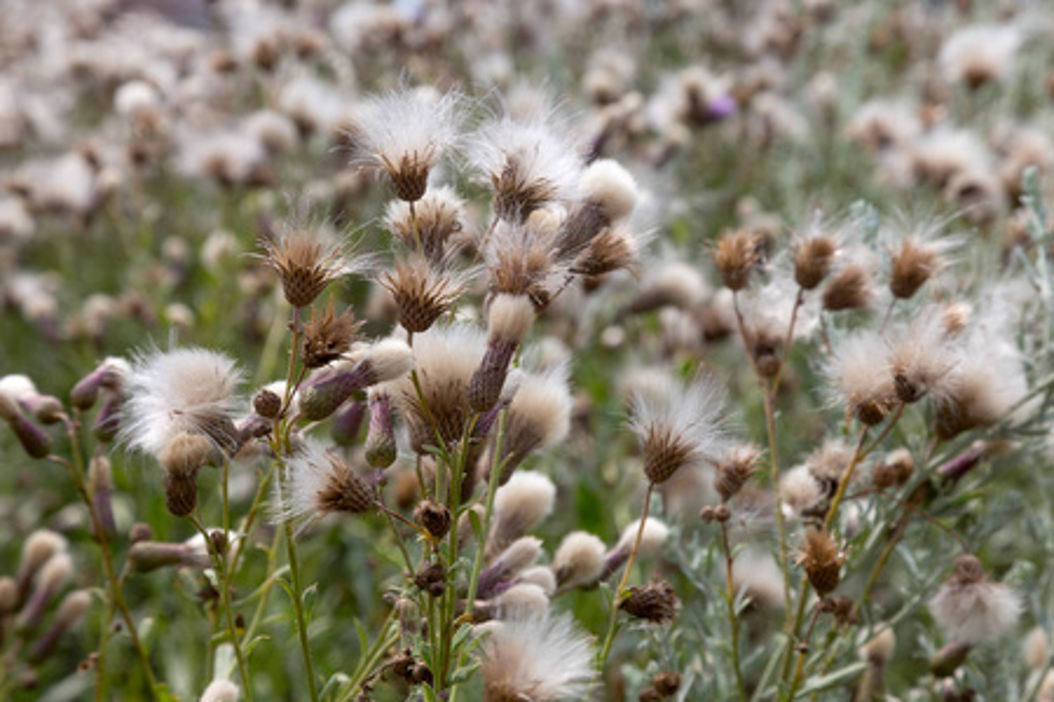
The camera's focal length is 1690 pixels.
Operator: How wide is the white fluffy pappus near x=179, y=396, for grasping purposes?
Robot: Around 2.8 cm.
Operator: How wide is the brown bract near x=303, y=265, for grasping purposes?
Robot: Around 1.7 cm.
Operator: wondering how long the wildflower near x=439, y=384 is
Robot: Around 2.8 cm.
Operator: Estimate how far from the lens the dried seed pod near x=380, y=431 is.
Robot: Around 36.0 cm.
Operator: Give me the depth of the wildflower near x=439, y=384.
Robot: Around 35.2 cm.
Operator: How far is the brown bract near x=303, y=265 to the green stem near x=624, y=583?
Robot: Around 10.0 cm.
